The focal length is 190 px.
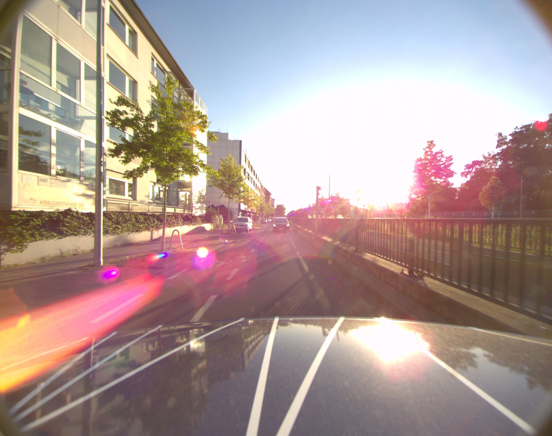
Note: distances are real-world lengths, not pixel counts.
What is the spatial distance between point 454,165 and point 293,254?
1150 cm

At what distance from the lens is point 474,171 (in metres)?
43.7

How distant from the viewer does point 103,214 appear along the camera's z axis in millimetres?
8594

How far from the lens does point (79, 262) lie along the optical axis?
6311 millimetres

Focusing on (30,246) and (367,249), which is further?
(30,246)

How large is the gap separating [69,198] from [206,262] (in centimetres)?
560

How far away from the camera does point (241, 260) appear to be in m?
7.59

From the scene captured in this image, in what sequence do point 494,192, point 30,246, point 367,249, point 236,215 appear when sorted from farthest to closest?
point 236,215, point 494,192, point 30,246, point 367,249

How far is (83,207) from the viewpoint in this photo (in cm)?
772

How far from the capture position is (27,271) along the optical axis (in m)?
5.35

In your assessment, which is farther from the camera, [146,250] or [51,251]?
[146,250]

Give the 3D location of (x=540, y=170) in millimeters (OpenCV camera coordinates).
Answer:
(46581, -8810, 34259)

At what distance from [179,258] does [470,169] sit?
6309 cm

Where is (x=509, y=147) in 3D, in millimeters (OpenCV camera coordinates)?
(51258, -15958, 42833)

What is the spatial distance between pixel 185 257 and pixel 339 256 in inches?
229

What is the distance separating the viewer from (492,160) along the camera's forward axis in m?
47.9

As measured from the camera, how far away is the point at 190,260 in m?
7.47

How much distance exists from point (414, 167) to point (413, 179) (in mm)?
733

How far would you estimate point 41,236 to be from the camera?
233 inches

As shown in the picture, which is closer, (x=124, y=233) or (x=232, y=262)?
(x=232, y=262)

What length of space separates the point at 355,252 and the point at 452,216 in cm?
5642

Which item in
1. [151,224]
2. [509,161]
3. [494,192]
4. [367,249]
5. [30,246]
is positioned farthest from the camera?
[509,161]

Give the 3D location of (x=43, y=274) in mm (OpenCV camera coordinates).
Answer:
(-6069, 1421, 5046)
